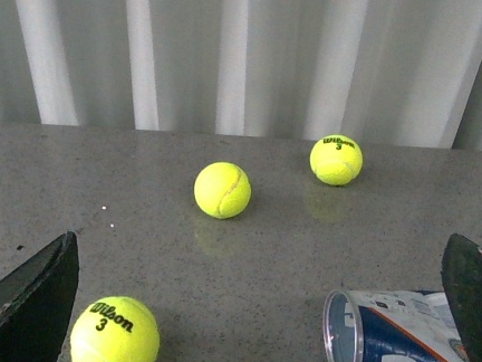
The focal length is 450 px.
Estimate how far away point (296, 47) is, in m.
0.66
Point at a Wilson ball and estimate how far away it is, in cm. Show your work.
Location: (115, 341)
Edges: (69, 343), (160, 343)
Apparent size = 160 − 69 = 91 px
Physical size ≈ 6.7 cm
Distance = focal length × physical size / apparent size = 450 × 6.7 / 91 = 33.1 cm
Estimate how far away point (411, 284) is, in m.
0.46
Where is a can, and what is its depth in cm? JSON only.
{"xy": [401, 340], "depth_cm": 30.8}
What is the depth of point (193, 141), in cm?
70.4
